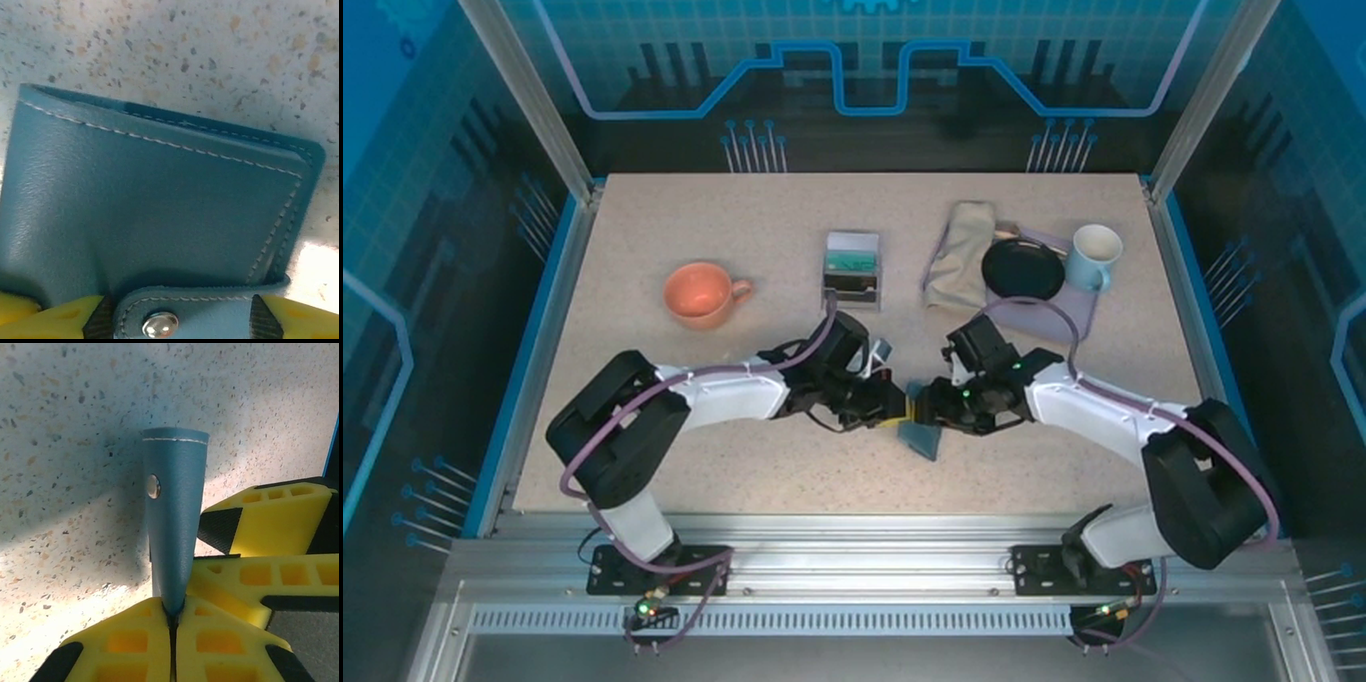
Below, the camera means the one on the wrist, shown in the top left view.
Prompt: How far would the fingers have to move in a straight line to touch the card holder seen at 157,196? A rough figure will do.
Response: about 3cm

